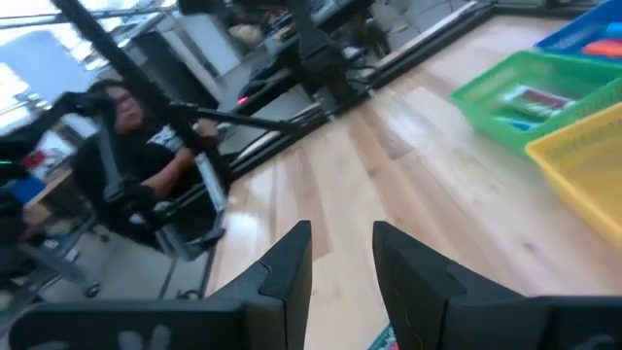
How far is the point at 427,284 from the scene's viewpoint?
66 millimetres

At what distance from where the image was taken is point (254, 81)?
3.945ft

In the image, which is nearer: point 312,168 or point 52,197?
point 312,168

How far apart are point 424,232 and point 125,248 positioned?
399.4 centimetres

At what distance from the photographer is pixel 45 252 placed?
2855 millimetres

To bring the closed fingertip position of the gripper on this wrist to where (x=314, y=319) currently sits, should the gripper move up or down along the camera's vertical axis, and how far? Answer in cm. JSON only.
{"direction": "down", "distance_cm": 14.2}

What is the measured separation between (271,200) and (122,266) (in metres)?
3.28

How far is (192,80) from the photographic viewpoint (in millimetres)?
4573

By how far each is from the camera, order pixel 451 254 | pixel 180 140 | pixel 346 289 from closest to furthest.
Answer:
pixel 451 254
pixel 346 289
pixel 180 140

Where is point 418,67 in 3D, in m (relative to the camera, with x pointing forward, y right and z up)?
(0.697, 0.236, 0.243)

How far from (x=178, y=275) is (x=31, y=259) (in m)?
1.56

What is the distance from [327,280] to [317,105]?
0.51 m

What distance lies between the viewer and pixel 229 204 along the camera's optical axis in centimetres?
72.5

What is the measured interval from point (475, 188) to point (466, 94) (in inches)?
5.66

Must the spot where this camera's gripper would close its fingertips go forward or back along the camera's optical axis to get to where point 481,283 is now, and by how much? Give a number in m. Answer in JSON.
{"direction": "back", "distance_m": 0.046}

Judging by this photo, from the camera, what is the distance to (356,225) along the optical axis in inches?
17.03

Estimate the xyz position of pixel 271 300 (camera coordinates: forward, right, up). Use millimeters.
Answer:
(57, -7, -22)

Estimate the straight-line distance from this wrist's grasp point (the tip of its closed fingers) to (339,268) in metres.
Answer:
0.30

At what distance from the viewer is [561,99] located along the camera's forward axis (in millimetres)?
368

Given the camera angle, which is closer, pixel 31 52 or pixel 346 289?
pixel 346 289

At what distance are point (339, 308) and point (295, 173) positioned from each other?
0.35 meters

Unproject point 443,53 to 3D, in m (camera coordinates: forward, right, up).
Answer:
(0.679, 0.285, 0.266)

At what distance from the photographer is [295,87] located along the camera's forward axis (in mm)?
1181

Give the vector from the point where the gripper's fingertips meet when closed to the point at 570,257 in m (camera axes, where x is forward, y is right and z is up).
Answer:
(0.148, 0.202, -0.047)

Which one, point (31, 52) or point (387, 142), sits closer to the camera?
point (387, 142)

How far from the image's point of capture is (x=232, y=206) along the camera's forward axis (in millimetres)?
705

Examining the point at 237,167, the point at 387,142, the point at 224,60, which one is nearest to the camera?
the point at 387,142
